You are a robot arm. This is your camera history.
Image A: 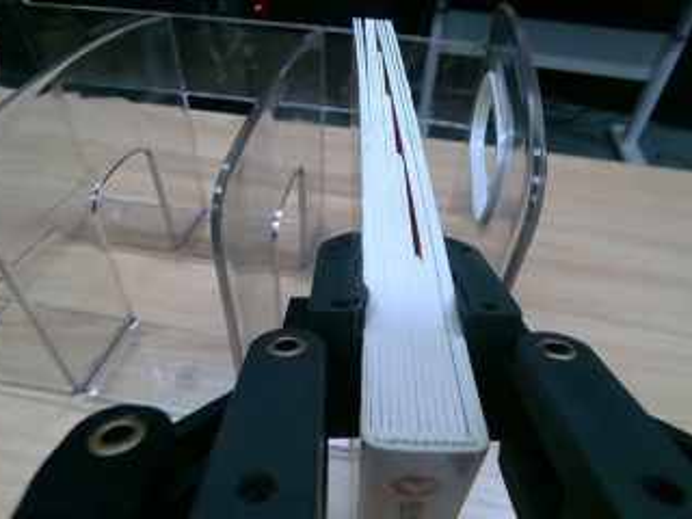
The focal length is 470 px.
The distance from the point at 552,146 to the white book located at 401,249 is 1.748 m.
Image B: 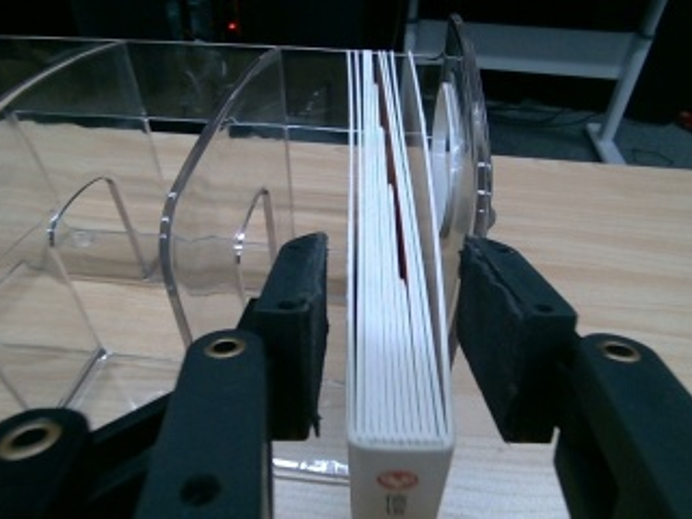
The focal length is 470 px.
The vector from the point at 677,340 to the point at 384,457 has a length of 0.245 m.
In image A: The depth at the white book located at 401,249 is 0.097 m.
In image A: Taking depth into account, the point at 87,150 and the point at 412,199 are 0.143 m apart.
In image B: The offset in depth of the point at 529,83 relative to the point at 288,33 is 0.265 m.
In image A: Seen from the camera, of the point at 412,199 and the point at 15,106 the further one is the point at 15,106.
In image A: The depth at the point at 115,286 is 0.222 m.
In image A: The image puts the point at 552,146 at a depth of 1.639 m.
